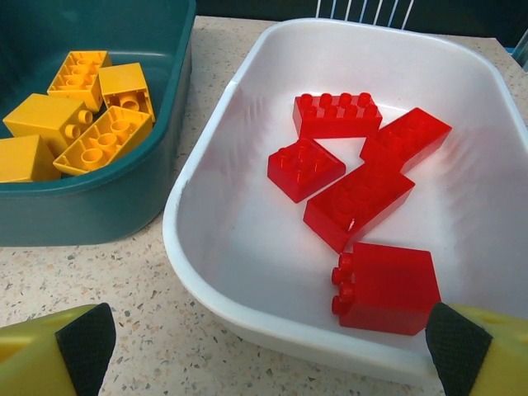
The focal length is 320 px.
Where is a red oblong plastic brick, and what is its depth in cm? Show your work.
Position in the image: (303, 167)
Edge pixels: (275, 184), (327, 152)
Size in the image = sqrt((327 - 275)^2 + (184 - 152)^2) = 61 px
True size: about 4.1 cm
Depth = focal length * true size / size in the image = 320 * 4.1 / 61 = 21.5 cm
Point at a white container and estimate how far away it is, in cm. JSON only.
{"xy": [242, 249], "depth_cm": 19.1}
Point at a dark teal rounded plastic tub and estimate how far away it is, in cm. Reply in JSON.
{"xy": [97, 206], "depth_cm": 15.3}
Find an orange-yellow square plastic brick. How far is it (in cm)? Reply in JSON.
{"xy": [121, 128], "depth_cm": 23.0}
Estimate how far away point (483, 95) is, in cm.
20.9
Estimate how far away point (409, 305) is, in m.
0.14
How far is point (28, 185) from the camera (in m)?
0.13
